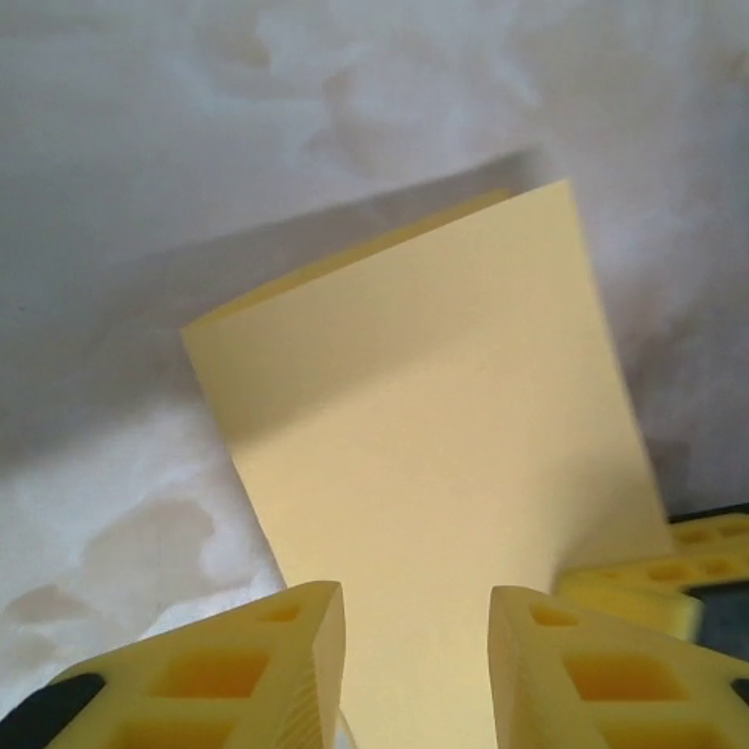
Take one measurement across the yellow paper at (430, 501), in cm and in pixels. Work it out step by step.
True span ≈ 9.5 cm
Endpoints: (279, 564), (632, 419)
Span in the image = √((632 − 279)² + (564 − 419)²) = 382 px
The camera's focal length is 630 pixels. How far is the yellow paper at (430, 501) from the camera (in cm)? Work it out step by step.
Distance = focal length × true span ÷ span in the image = 630 × 9.5 ÷ 382 = 15.7 cm
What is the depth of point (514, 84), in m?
0.154
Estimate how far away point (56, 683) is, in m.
0.063
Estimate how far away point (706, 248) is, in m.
0.196
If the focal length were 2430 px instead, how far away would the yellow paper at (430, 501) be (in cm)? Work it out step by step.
Distance = focal length × true span ÷ span in the image = 2430 × 9.5 ÷ 382 = 60.4 cm
